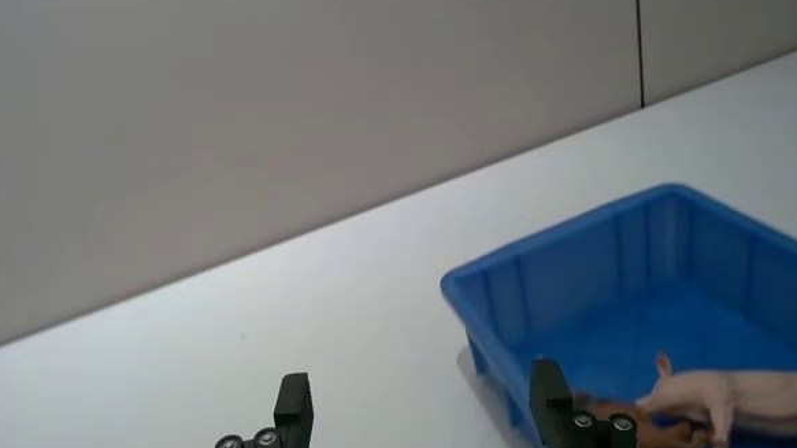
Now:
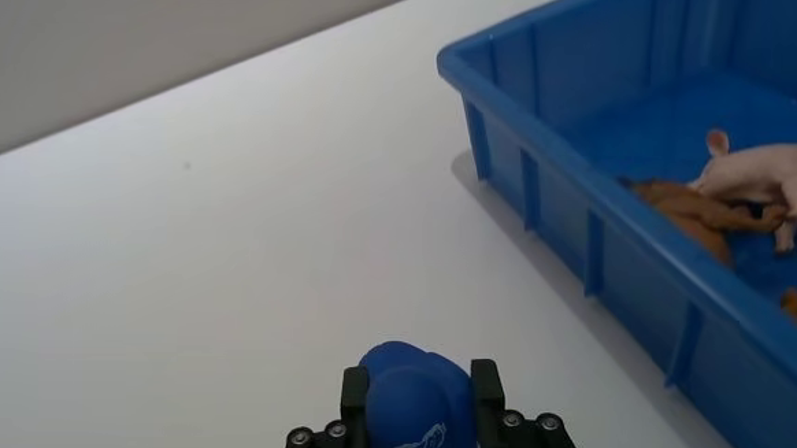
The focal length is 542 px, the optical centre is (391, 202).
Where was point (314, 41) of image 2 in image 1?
[350, 224]
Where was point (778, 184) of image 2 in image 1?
[707, 409]
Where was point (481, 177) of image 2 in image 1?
[479, 372]
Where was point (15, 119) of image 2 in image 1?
[100, 284]
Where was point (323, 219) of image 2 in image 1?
[348, 402]
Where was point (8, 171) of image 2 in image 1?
[92, 333]
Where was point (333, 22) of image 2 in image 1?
[367, 205]
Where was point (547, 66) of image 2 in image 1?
[530, 285]
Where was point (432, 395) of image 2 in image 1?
out of view
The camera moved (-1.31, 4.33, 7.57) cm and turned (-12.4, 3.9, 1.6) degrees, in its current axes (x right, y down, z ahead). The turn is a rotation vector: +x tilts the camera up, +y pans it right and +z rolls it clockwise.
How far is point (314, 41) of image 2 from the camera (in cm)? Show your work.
In image 1: (350, 224)
Lens distortion: small
Without the rotation = (350, 224) rotated by (12.4, -3.9, -1.6) degrees = (311, 107)
Shift in y = 107 − 41 = 66 px
Pixels from centre = 107 − 202 = -95 px
Depth = (focal length × move down − pixels from centre × move ahead) ÷ shift = (542 × 4.33 − (-95) × 7.57) ÷ 66 = (2346.86 − (-719.15)) ÷ 66 = 3066.01 ÷ 66 = 46.5 cm
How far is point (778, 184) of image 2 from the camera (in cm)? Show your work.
In image 1: (707, 409)
Lens distortion: small
Without the rotation = (707, 409) rotated by (12.4, -3.9, -1.6) degrees = (648, 271)
Shift in x = 648 − 778 = -130 px
Pixels from centre = 648 − 391 = 257 px
Depth = (focal length × move right − pixels from centre × move ahead) ÷ shift = (542 × (-1.31) − 257 × 7.57) ÷ (-130) = (-710.02 − 1945.49) ÷ (-130) = -2655.51 ÷ (-130) = 20.4 cm
